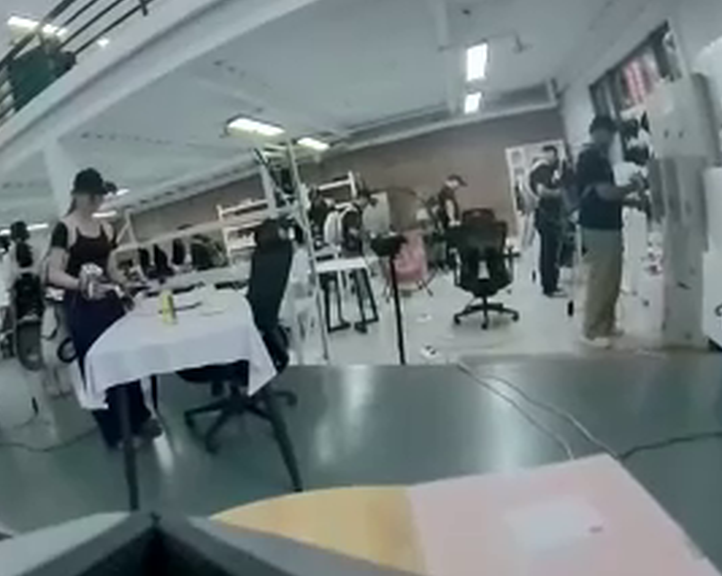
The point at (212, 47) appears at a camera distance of 2.5 m.
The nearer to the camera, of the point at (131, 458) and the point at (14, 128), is the point at (131, 458).
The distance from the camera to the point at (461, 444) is 1.9 m.
